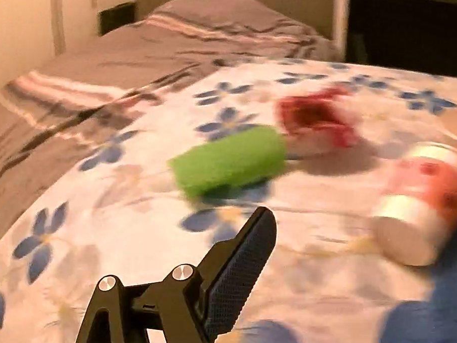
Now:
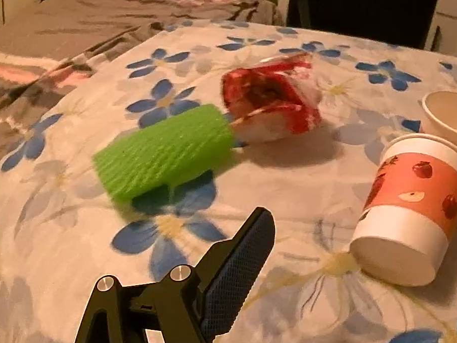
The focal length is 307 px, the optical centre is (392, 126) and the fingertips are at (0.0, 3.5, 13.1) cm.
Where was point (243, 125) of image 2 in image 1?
[294, 142]
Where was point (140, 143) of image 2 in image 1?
[207, 154]
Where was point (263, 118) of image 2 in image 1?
[311, 137]
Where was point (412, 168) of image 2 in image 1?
[418, 169]
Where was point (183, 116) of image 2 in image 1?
[244, 135]
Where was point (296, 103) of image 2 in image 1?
[338, 124]
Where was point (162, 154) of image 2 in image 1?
[225, 163]
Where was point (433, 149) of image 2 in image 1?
[438, 153]
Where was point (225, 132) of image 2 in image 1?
[278, 147]
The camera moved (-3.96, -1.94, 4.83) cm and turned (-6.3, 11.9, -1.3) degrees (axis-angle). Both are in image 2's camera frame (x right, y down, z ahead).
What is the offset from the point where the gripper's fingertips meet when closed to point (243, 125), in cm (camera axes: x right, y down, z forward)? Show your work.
Match in image 1: (294, 142)
Lens distortion: too large to triangulate
Depth by eye ≈ 23.1 cm
Right of the camera ≈ -12.3 cm
Down from the camera ≈ -0.1 cm
Offset = (right, down, depth) - fingertips = (-12.3, -0.1, 23.1) - (0.0, 3.5, 13.1) = (-12.3, -3.6, 10.0) cm
Between the fingers? no
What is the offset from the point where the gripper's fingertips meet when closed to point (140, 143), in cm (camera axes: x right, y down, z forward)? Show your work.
Match in image 1: (207, 154)
Lens distortion: too large to triangulate
Depth by eye ≈ 17.4 cm
Right of the camera ≈ -19.2 cm
Down from the camera ≈ 1.2 cm
Offset = (right, down, depth) - fingertips = (-19.2, 1.2, 17.4) - (0.0, 3.5, 13.1) = (-19.2, -2.3, 4.3) cm
Between the fingers? no
